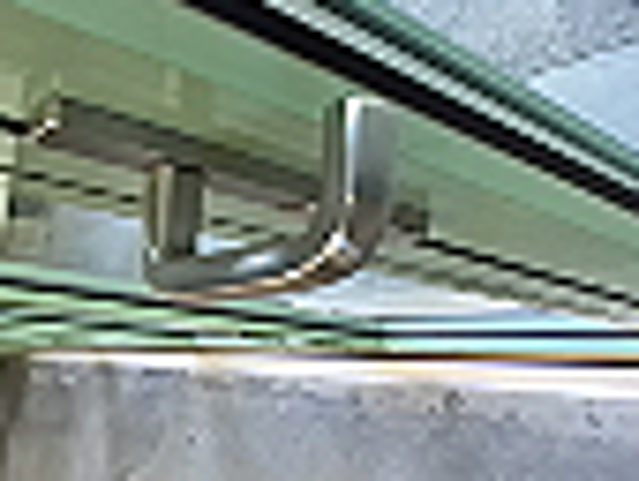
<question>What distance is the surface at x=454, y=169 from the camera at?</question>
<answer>around 31.2 cm</answer>
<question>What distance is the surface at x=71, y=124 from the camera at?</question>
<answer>around 26.5 cm</answer>
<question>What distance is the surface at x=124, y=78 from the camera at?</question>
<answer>around 24.7 cm</answer>
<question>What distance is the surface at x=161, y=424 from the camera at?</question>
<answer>around 264.8 cm</answer>
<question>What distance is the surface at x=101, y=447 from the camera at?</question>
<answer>around 308.0 cm</answer>
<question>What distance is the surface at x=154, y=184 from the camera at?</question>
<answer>around 29.3 cm</answer>
